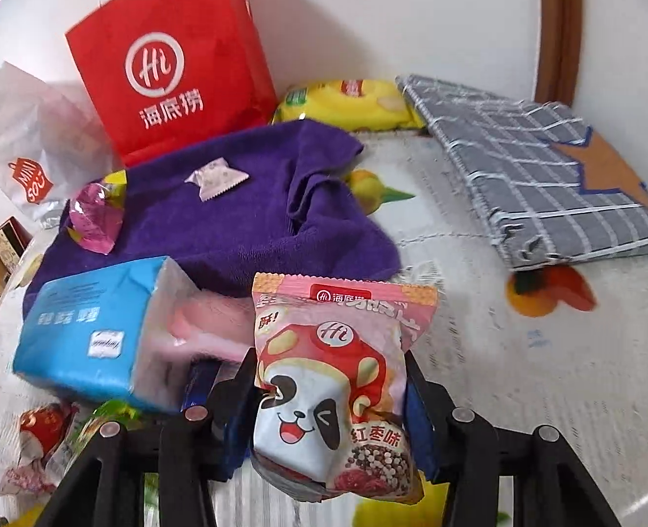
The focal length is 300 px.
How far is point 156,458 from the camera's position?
5.7cm

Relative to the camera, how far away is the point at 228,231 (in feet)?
0.811

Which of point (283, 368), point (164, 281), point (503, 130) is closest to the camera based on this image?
point (283, 368)

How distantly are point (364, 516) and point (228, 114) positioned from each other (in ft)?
1.256

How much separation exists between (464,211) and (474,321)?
10.4cm

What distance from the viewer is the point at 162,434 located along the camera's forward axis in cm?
5.9

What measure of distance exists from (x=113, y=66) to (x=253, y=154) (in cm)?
22.9

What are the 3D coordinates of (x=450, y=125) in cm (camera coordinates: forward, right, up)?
(24.5, 11.7, 13.2)

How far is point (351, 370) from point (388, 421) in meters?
0.020

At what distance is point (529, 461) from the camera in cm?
5.3

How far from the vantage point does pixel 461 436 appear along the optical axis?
0.062 metres

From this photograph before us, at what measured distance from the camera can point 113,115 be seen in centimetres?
29.3

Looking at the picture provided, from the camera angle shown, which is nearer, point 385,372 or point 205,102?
point 385,372

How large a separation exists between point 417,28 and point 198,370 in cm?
48.5

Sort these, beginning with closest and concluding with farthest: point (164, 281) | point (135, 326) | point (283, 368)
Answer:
point (283, 368)
point (135, 326)
point (164, 281)

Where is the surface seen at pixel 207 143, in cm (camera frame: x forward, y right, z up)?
(32.3, -13.9, 14.5)

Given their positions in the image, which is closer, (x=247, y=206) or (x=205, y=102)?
(x=247, y=206)

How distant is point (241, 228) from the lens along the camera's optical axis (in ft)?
0.807

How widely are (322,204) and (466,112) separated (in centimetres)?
24.7

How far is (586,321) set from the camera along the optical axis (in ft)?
0.467

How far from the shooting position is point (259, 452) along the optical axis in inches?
2.57

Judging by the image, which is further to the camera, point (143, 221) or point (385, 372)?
point (143, 221)

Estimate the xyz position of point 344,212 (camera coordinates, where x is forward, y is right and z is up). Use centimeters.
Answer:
(20.6, 1.4, 3.6)
